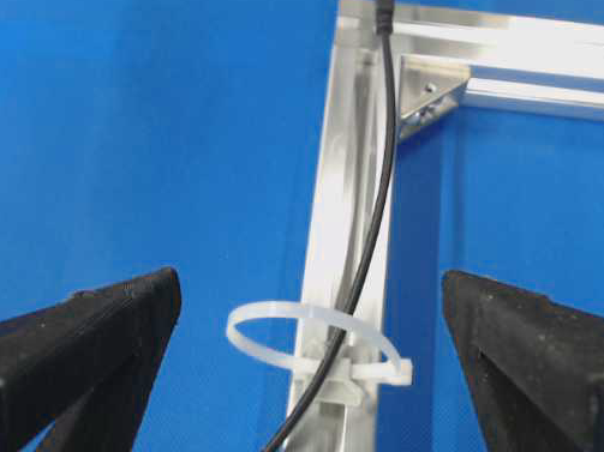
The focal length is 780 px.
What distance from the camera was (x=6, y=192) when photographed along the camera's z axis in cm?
31.2

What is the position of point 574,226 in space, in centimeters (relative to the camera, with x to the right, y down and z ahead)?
(11.1, 0.0, 31.4)

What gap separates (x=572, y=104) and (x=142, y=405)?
0.255 m

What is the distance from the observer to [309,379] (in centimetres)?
24.7

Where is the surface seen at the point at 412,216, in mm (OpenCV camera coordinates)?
(44, -4, 313)

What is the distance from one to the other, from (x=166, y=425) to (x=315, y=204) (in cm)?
9.4

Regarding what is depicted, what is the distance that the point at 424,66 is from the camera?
318 millimetres

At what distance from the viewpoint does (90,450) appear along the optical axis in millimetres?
123

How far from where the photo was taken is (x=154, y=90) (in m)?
0.342

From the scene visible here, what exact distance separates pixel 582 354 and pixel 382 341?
0.408 ft

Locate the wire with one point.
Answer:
[359,279]

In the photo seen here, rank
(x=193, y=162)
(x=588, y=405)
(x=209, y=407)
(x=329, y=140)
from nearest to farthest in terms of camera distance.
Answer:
(x=588, y=405) < (x=209, y=407) < (x=329, y=140) < (x=193, y=162)

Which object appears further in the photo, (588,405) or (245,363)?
(245,363)

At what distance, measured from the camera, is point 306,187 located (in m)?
0.320

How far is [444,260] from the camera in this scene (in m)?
0.304

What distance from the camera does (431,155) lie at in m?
0.329

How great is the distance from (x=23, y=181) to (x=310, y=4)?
0.509 ft

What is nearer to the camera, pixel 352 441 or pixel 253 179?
pixel 352 441
